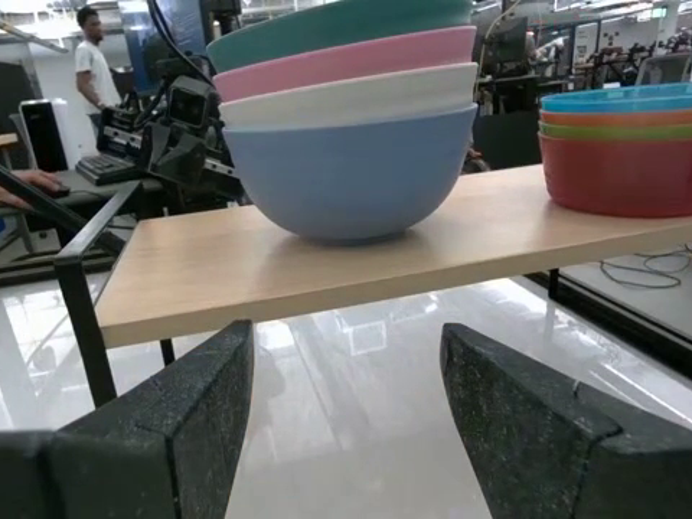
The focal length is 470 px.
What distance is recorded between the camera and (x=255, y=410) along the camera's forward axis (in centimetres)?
38.3

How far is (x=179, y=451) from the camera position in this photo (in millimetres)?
60

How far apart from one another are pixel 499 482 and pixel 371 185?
0.623ft

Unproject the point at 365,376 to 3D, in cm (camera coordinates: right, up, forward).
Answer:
(1.6, -10.4, 41.5)

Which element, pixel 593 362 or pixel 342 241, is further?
pixel 593 362

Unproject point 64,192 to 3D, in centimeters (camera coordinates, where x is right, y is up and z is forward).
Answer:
(-67.1, 16.0, 105.1)

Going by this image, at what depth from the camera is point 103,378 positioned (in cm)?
21.2

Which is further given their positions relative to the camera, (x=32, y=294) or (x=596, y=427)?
(x=32, y=294)

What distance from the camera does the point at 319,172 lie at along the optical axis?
0.247 m

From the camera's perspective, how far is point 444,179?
11.06 inches

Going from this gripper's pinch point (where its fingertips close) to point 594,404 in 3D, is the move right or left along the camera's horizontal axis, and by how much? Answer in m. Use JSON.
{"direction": "right", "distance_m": 0.035}

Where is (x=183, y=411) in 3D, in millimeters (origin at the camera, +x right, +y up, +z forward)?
(-23, -21, 63)

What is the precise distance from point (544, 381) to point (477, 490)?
0.259m

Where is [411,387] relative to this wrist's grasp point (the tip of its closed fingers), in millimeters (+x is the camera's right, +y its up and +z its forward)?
(53, -88, 289)

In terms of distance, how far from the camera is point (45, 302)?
0.633m

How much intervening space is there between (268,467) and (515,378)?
28.4 cm

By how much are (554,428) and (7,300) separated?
79.3 cm

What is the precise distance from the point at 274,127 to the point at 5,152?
12.593 feet

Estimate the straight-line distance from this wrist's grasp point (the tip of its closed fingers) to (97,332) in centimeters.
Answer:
14.8

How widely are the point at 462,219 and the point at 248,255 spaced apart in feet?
0.470

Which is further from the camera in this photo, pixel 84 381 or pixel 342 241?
pixel 84 381

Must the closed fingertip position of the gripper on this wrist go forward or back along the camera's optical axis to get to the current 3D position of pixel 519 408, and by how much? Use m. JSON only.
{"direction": "back", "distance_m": 0.034}

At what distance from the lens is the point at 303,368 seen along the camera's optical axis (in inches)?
16.98

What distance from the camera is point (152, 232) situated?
34.6 cm

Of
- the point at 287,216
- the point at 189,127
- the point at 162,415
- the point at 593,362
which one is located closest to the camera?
the point at 162,415

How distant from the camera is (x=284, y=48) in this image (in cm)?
22.7

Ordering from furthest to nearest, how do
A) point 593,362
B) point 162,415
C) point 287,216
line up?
point 593,362 > point 287,216 > point 162,415
